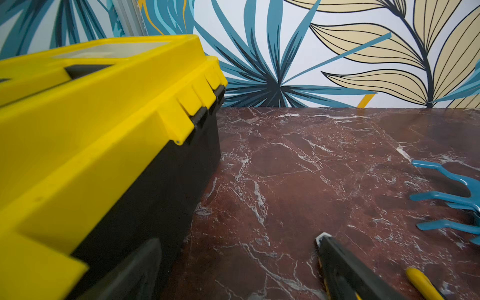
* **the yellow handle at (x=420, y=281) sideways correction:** 16.3 cm right
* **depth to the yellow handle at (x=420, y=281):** 15.1 cm
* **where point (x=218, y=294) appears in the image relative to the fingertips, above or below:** below
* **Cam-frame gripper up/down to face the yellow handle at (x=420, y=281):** down
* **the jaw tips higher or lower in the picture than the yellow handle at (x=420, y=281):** higher
